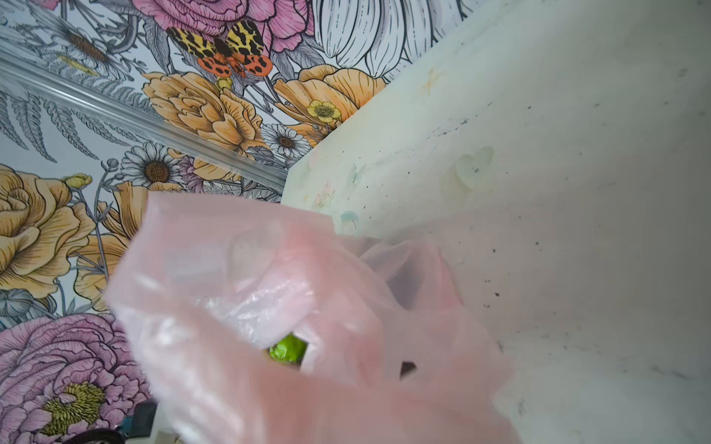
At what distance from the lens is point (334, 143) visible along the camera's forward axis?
0.488 meters

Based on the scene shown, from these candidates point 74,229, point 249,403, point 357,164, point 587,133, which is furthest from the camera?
point 74,229

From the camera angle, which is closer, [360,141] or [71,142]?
[360,141]

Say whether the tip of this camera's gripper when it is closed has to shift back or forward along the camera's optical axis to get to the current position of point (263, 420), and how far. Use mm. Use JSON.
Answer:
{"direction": "back", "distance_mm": 28}

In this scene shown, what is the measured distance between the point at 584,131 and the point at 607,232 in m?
0.062

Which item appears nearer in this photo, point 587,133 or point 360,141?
point 587,133

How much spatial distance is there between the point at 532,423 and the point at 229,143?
2.459ft

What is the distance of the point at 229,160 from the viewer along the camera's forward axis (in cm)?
70.6

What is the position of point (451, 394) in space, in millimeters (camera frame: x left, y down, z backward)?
(-55, 80, -133)

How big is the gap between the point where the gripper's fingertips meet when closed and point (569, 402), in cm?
12.2

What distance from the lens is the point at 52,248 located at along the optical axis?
1.721ft

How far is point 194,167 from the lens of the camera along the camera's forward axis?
674mm

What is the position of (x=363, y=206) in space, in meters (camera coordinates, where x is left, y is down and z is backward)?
(-0.020, -0.036, -0.339)

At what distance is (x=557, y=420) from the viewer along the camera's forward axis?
0.128 m

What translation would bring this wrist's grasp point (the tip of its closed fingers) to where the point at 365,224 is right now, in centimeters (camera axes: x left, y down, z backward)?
(-2.3, -6.2, -22.9)

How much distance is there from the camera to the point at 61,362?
518 mm

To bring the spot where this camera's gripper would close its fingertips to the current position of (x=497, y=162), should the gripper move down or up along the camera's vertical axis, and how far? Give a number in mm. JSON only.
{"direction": "up", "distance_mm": 103}

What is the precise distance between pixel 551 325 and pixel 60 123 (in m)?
0.893

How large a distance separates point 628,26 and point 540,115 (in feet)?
0.180

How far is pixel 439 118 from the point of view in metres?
0.259

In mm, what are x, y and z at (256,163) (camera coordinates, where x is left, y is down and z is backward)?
(271, -197, -734)

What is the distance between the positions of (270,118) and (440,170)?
0.417 metres

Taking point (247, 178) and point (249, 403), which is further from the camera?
point (247, 178)

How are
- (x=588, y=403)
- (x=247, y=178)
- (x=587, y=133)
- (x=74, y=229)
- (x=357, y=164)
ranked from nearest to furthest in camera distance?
(x=588, y=403) < (x=587, y=133) < (x=357, y=164) < (x=74, y=229) < (x=247, y=178)

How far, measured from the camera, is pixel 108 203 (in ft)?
1.891

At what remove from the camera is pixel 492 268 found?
6.91 inches

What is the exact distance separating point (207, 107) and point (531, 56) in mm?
568
